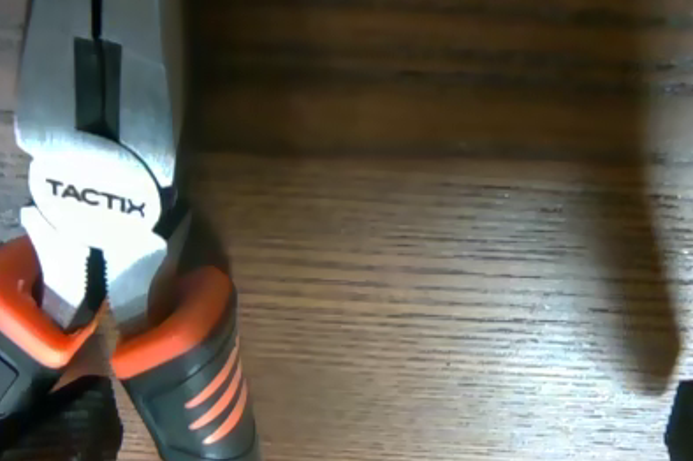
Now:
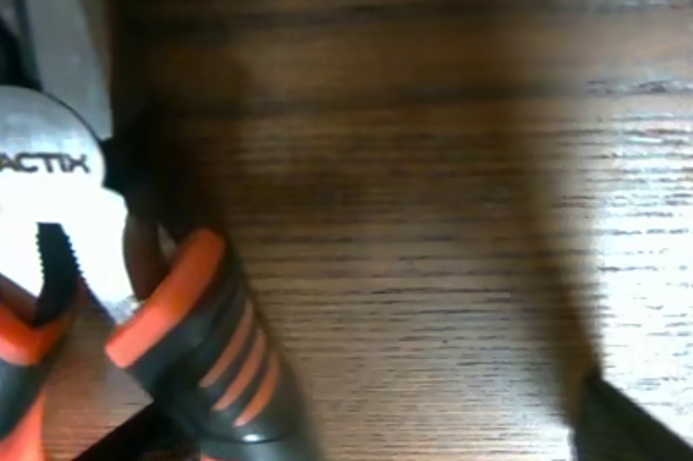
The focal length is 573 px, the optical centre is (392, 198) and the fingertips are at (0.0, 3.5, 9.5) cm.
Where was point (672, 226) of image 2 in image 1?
[658, 277]
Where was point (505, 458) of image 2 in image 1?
out of view
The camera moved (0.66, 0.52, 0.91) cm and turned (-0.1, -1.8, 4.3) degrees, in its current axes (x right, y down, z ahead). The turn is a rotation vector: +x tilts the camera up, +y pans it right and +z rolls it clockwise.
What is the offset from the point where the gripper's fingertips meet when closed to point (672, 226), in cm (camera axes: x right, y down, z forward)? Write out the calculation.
Same point in image 1: (658, 277)
Lens distortion: small
With the camera's turn undone = (658, 277) rotated by (0.1, 1.8, -4.3) degrees = (685, 256)
Shift in y = 256 - 226 = 30 px
Pixels from centre = 256 - 198 = 58 px
Depth = (focal length × move down - pixels from centre × move ahead) / shift = (573 × 0.52 - 58 × 0.91) / 30 = (297.96 - 52.78) / 30 = 245.18 / 30 = 8.2 cm
Right of the camera = (x - centre x) × depth / focal length = (672 - 392) × 8.2 / 573 = 4.0 cm
Down from the camera = (y - centre y) × depth / focal length = (226 - 198) × 8.2 / 573 = 0.4 cm
Offset = (right, down, depth) - fingertips = (4.0, 0.4, 8.2) - (0.0, 3.5, 9.5) = (4.0, -3.1, -1.3) cm
Between the fingers? no
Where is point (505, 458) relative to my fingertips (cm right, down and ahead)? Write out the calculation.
Same point in image 1: out of view, so can't triangulate
Estimated depth ≈ 10.4 cm
Right of the camera = (x - centre x) × depth / focal length = (505 - 392) × 10.4 / 573 = 2.1 cm
Down from the camera = (y - centre y) × depth / focal length = (458 - 198) × 10.4 / 573 = 4.7 cm
Offset = (right, down, depth) - fingertips = (2.1, 4.7, 10.4) - (0.0, 3.5, 9.5) = (2.1, 1.2, 0.9) cm
Between the fingers? maybe
